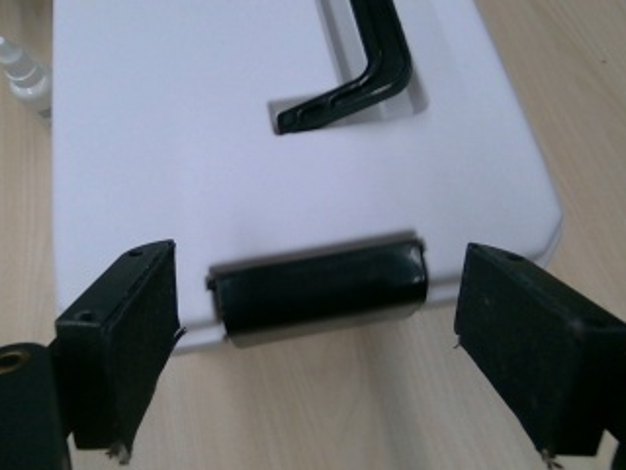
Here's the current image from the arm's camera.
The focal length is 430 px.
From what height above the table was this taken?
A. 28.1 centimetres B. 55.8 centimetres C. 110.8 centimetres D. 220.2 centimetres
A
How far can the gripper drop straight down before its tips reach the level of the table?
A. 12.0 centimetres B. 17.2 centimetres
B
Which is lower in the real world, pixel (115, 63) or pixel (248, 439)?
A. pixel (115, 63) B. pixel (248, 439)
B
